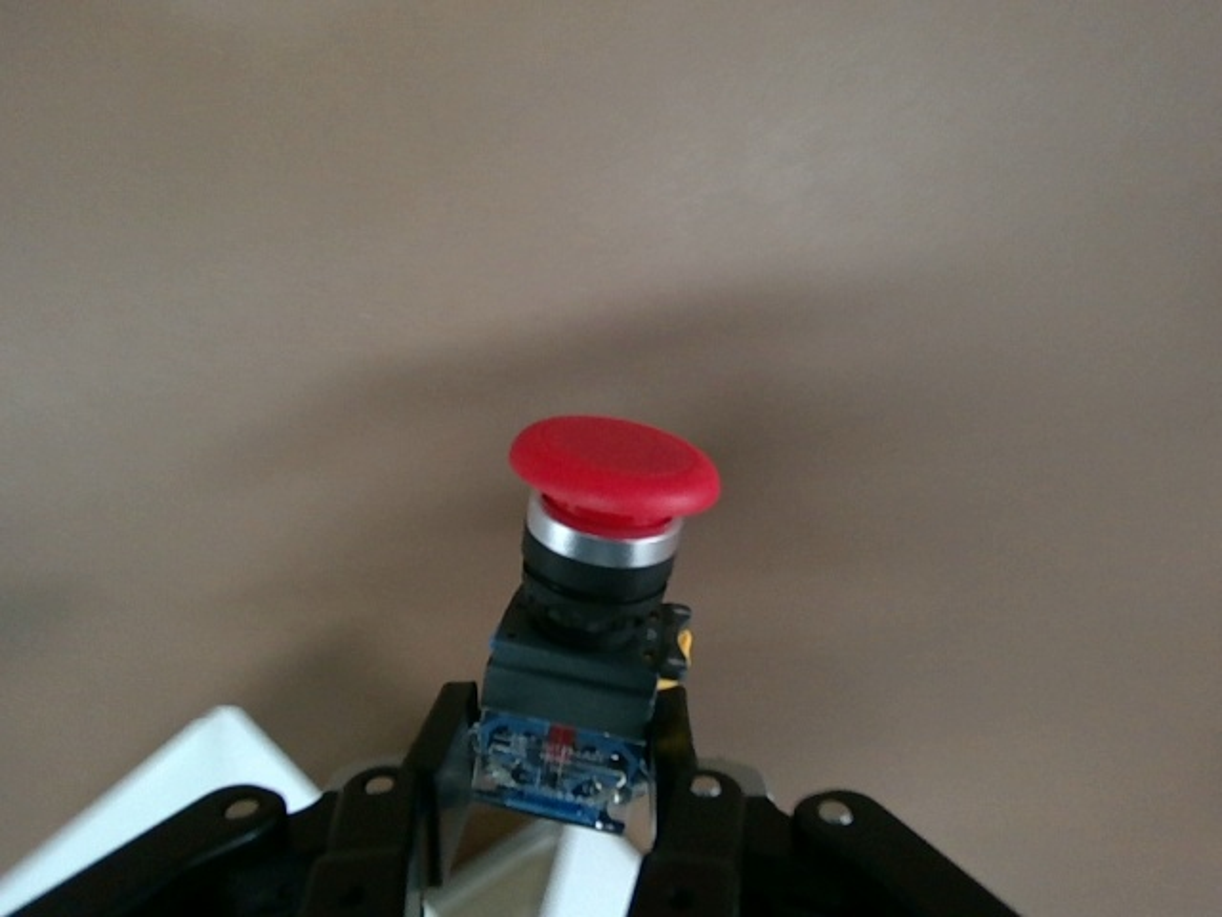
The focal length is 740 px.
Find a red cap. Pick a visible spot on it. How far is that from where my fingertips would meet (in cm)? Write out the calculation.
Where the fingertips would meet: at (567, 730), depth ≈ 16.4 cm
Red cap: at (613, 478), depth ≈ 13.2 cm
Ahead = object depth − fingertip depth = 13.2 − 16.4 = -3.2 cm
Right of the fingertips ≈ 1.0 cm
Down from the fingertips ≈ -5.7 cm
Total distance = √(ahead² + right² + down²) = √((-3.2)² + 1.0² + (-5.7)²) = 6.6 cm
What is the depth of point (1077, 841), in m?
0.453
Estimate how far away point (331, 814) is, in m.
0.116
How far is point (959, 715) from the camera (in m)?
0.440
